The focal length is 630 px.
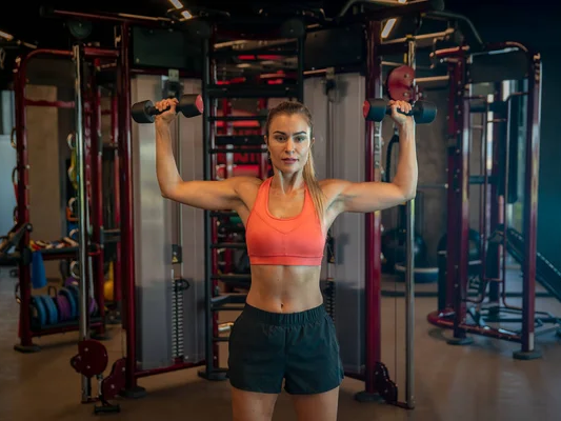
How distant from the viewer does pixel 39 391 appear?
4.13m

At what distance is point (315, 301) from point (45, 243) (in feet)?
12.6

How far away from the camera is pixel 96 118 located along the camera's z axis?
517cm

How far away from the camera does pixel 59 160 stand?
8.33m

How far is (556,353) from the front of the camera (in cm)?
492

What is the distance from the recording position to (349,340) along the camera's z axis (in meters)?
4.05

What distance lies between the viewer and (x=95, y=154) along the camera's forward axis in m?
5.30

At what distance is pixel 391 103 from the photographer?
2.35 m

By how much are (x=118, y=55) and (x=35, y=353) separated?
2565mm

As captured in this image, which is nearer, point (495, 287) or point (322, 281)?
point (322, 281)

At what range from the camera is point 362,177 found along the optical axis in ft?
12.9

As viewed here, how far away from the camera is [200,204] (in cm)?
245

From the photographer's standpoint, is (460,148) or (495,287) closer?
(460,148)

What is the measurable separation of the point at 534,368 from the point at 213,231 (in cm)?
250

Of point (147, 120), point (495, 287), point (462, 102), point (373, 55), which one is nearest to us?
point (147, 120)

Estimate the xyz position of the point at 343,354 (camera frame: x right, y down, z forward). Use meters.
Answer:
(0.41, 0.93, 4.09)

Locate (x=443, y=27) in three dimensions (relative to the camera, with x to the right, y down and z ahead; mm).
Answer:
(1946, -2179, 7524)

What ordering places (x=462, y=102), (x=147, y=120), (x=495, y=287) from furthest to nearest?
(x=495, y=287) → (x=462, y=102) → (x=147, y=120)

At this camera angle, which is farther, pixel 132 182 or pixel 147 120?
pixel 132 182

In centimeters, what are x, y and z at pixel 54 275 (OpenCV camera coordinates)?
(-303, 87, 852)

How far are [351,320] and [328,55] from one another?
5.49 feet

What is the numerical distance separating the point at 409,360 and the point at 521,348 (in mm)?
1692

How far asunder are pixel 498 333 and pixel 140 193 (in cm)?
302
